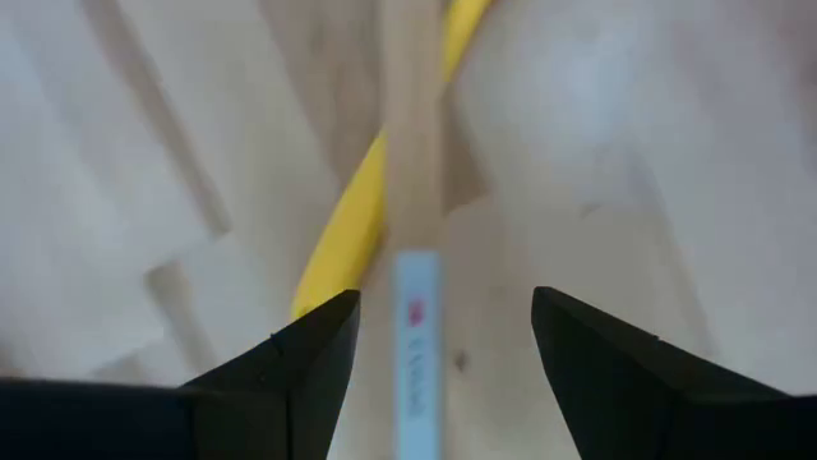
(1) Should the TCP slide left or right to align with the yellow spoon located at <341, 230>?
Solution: Going by the photo, left.
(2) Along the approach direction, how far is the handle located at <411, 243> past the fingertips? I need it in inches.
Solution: That'd be 1.0 in.
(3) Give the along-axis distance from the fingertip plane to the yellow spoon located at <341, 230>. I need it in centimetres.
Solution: Approx. 3.1 cm.
